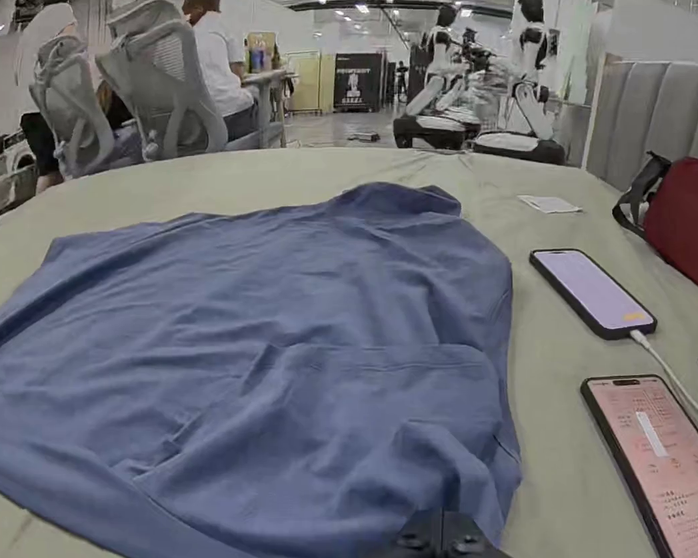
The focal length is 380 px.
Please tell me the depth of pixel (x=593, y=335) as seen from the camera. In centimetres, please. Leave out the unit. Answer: 27.7
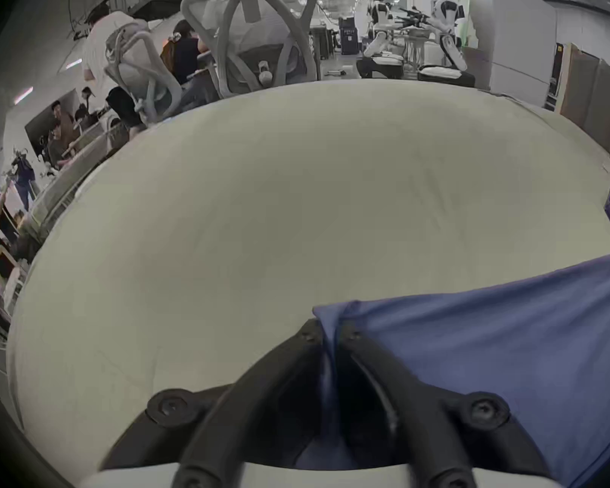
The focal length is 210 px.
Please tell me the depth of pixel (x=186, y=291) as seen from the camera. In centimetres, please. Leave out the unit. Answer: 14.9
